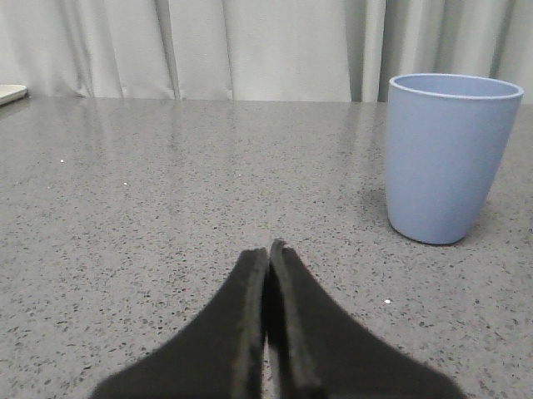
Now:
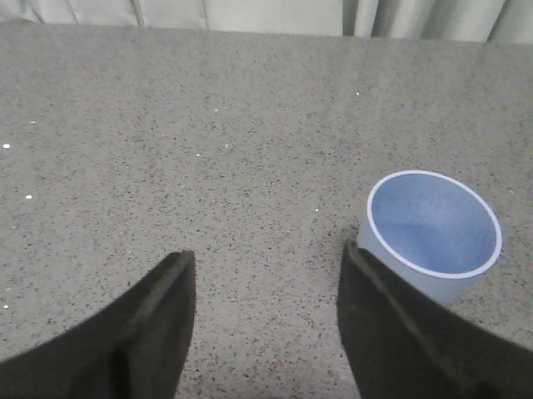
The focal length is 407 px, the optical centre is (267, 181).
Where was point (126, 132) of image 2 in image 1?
[157, 143]
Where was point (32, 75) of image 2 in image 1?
[79, 118]
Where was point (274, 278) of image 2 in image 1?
[301, 217]
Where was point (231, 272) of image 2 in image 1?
[257, 213]
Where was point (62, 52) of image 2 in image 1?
[107, 109]
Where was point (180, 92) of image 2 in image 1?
[208, 126]
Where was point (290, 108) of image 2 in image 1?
[309, 133]
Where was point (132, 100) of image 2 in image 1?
[165, 129]
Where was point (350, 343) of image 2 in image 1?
on the gripper
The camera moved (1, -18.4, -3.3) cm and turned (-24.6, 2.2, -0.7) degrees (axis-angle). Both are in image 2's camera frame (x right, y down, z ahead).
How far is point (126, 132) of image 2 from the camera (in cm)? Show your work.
In image 1: (157, 143)
Lens distortion: small
Corrected for the turn = (157, 143) rotated by (24.6, -2.2, 0.7) degrees = (124, -57)
Parallax in y = -57 - 132 = -189 px
Pixels from centre = -57 - 181 = -238 px
Depth = (focal length × move down - pixels from centre × move ahead) / parallax = (407 × (-18.4) - (-238) × (-3.3)) / (-189) = (-7488.8 - 785.4) / (-189) = -8274.2 / (-189) = 43.8 cm
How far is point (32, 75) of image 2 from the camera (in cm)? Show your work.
In image 1: (79, 118)
Lens distortion: small
Corrected for the turn = (79, 118) rotated by (24.6, -2.2, 0.7) degrees = (24, -94)
Parallax in y = -94 - 75 = -169 px
Pixels from centre = -94 - 181 = -275 px
Depth = (focal length × move down - pixels from centre × move ahead) / parallax = (407 × (-18.4) - (-275) × (-3.3)) / (-169) = (-7488.8 - 907.5) / (-169) = -8396.3 / (-169) = 49.7 cm
